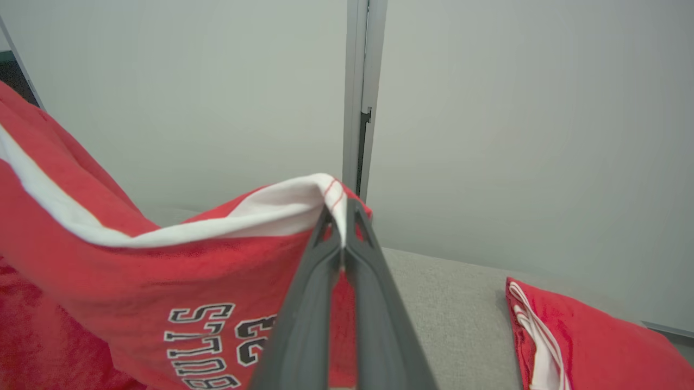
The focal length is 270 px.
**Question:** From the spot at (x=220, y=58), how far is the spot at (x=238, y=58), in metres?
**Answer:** 0.046

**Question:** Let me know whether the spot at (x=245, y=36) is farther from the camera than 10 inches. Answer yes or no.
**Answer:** yes

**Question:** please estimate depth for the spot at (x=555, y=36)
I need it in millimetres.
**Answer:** 426

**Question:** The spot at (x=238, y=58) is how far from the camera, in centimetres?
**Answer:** 57.1

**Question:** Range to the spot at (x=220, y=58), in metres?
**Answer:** 0.581

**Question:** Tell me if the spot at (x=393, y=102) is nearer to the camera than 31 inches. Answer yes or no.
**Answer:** yes

